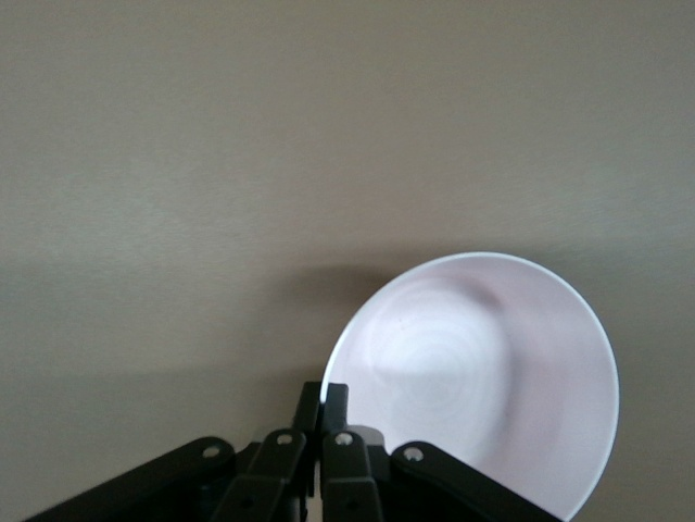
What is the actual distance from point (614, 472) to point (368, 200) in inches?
7.97

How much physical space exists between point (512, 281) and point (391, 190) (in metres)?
0.08

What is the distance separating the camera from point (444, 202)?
0.725 feet

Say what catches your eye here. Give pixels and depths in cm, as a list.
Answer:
- pink bowl (489,382): 19.9 cm

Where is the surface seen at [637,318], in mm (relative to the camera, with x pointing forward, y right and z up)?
(231, 159, -29)

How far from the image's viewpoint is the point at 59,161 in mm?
206

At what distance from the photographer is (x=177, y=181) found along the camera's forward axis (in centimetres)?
21.1

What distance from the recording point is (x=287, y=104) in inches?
8.40

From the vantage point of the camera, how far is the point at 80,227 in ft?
0.68

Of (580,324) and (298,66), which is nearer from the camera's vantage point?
(580,324)

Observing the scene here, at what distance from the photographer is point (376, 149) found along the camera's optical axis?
21.7cm

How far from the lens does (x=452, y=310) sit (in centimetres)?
19.8

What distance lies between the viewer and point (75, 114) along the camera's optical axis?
0.21 metres

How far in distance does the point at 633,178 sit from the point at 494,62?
99 mm

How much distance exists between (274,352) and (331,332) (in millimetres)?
31

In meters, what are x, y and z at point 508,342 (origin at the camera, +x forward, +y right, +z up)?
(0.195, 0.074, -0.036)

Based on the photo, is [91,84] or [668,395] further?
[668,395]

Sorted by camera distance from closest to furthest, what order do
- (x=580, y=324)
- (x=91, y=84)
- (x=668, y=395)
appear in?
1. (x=580, y=324)
2. (x=91, y=84)
3. (x=668, y=395)
